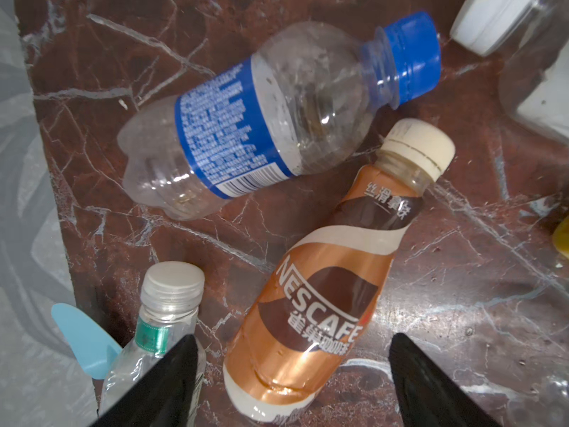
Which would the camera see as farther away: the surface at x=400, y=80 or the surface at x=73, y=190? -> The surface at x=73, y=190
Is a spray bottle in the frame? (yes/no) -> No
Does the photo show a blue-labelled bottle? (yes/no) -> Yes
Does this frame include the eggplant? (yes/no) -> No
Which object has the greater depth, the surface at x=248, y=173 or the surface at x=84, y=230? -> The surface at x=84, y=230
